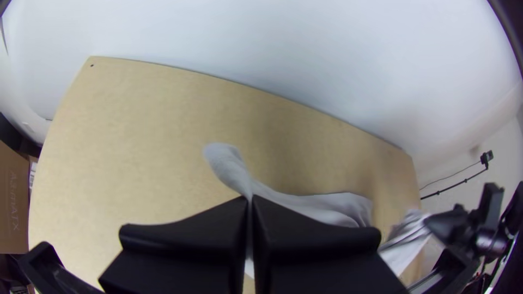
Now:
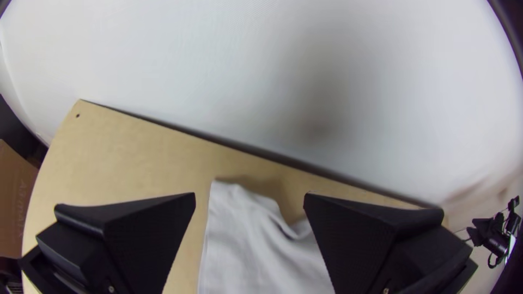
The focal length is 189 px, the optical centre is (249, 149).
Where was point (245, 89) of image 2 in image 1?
[217, 32]
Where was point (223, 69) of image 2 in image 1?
[205, 20]
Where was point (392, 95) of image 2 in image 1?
[308, 28]
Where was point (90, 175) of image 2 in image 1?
[107, 97]
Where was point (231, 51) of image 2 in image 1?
[210, 10]
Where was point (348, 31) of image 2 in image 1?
out of view
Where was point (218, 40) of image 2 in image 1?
[203, 4]
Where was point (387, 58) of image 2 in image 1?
[298, 6]
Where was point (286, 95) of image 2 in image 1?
[241, 33]
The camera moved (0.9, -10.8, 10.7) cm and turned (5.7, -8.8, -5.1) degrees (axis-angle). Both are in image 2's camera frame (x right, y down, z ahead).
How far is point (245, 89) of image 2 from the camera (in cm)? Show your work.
Same point in image 1: (217, 32)
Lens distortion: too large to triangulate
Depth: about 17.2 cm
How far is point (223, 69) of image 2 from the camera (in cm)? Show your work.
Same point in image 1: (205, 20)
Lens distortion: too large to triangulate
Depth: about 15.4 cm
